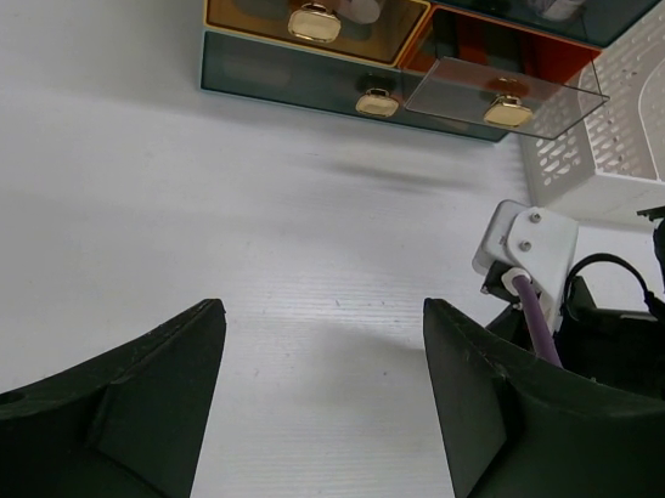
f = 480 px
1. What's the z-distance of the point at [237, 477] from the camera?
~34.6 cm
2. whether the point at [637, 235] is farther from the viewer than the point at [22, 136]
Yes
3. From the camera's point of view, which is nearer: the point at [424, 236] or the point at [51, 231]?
The point at [51, 231]
